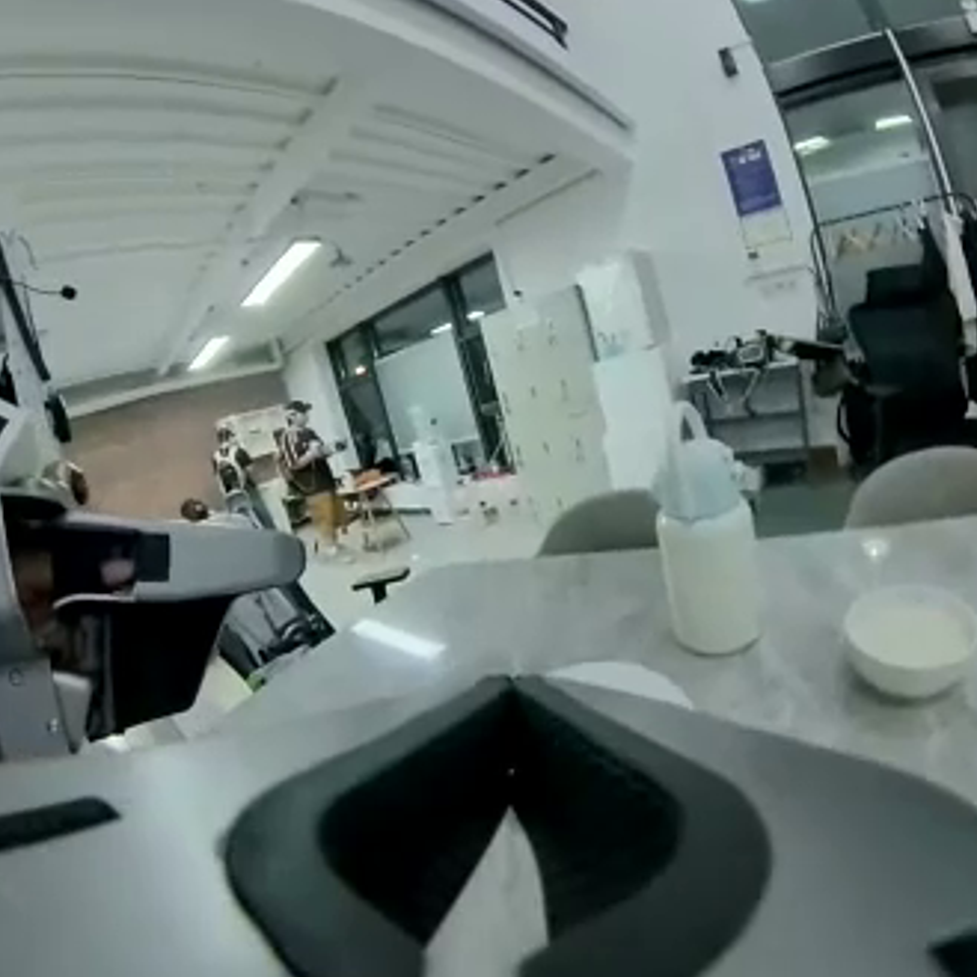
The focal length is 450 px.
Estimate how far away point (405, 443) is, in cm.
494.6
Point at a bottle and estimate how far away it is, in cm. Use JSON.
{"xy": [708, 533], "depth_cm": 34.3}
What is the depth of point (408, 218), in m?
3.461
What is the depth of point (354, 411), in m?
4.810
